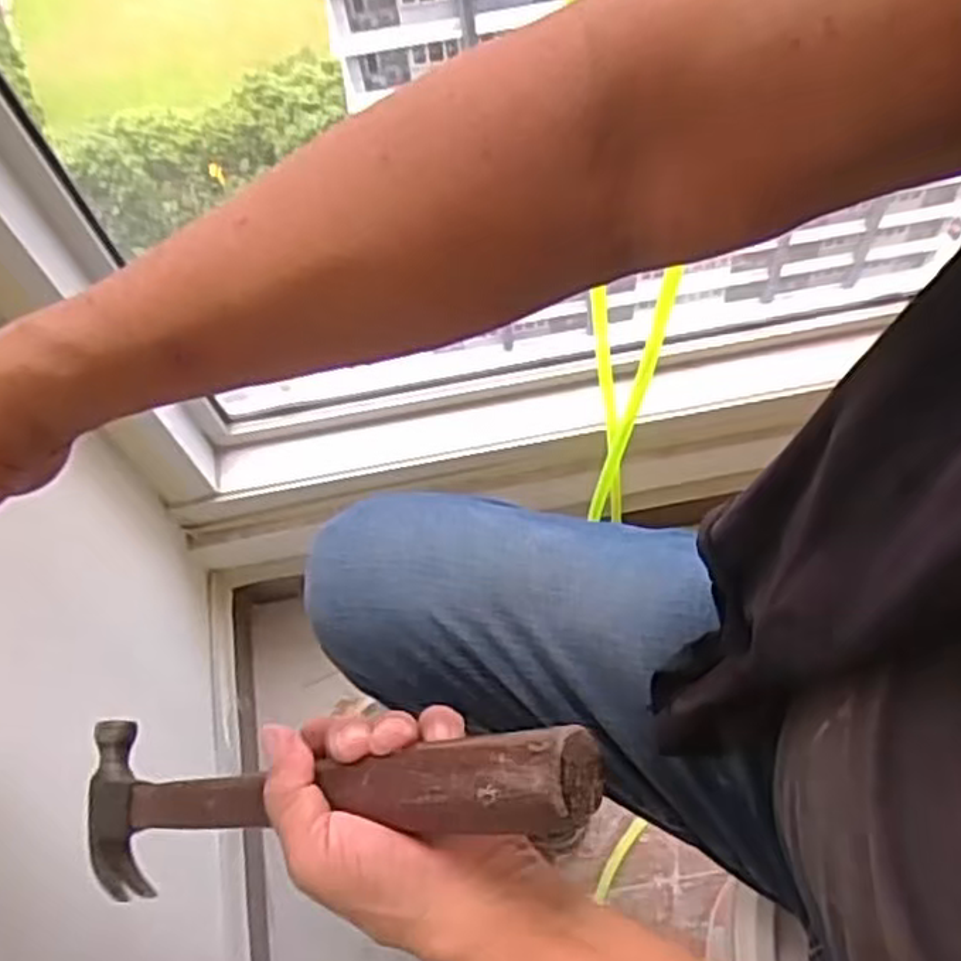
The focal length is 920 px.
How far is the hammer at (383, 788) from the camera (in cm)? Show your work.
Opposite edges: (86, 808), (600, 808)
Actual size across the line of sight ≈ 23.8 cm
Apparent size = 600 − 86 = 514 px
Distance = focal length × actual size / apparent size = 920 × 23.8 / 514 = 42.6 cm
